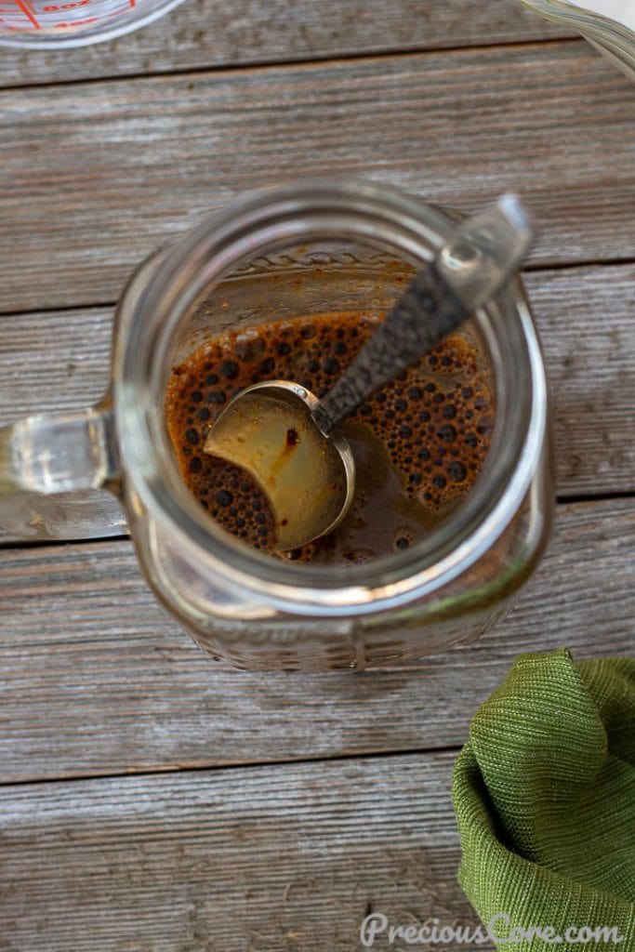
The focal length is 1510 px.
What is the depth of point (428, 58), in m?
0.35
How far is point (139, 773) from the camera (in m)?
0.34
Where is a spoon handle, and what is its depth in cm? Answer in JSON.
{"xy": [433, 306], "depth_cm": 23.9}
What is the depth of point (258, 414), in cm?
28.9
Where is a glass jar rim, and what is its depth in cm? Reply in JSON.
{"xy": [208, 271], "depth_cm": 25.9}
